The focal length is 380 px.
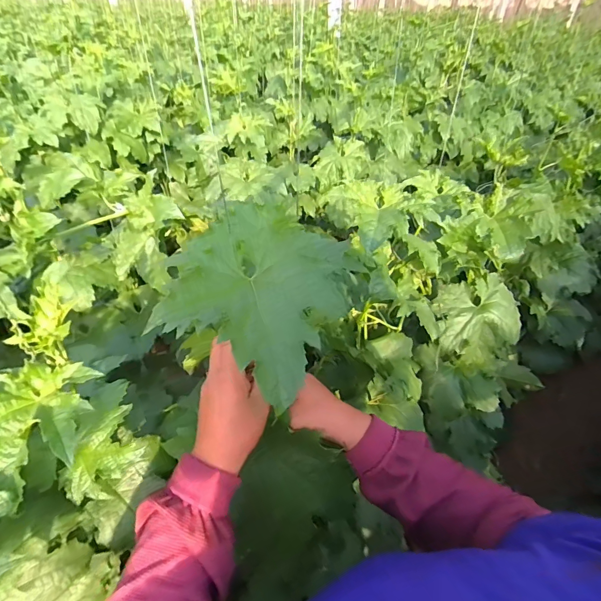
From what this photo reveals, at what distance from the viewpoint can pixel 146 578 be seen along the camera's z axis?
0.295 metres

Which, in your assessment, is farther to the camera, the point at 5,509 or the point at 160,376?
the point at 160,376

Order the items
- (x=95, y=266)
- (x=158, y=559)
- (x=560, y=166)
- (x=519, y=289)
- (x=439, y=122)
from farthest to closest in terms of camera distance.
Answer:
(x=439, y=122) → (x=519, y=289) → (x=560, y=166) → (x=95, y=266) → (x=158, y=559)

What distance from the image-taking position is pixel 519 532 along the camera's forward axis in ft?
1.008

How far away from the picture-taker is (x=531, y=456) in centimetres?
160.9

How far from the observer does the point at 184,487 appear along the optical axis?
332mm

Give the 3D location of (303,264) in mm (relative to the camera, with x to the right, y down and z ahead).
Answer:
(3, -35, 368)

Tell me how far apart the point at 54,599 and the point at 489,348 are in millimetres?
890

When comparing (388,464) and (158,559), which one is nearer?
(158,559)

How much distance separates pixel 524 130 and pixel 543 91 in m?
0.182

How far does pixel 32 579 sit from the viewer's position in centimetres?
37.5

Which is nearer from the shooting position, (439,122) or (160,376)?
(160,376)

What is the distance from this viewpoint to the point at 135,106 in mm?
1586

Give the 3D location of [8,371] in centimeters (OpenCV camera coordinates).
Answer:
(-29.3, 7.1, 37.9)

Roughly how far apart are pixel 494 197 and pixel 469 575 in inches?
26.51

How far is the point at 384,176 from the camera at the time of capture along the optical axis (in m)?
1.236

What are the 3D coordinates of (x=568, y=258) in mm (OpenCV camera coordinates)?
(822, -129, 1155)

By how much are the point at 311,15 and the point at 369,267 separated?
2.429m

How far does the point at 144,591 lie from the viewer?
0.955ft

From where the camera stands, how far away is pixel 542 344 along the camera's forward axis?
4.403ft

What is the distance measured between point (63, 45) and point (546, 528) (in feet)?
7.056

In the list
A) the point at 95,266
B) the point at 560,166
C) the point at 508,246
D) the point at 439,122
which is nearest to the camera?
the point at 508,246

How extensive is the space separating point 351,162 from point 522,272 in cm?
66.0
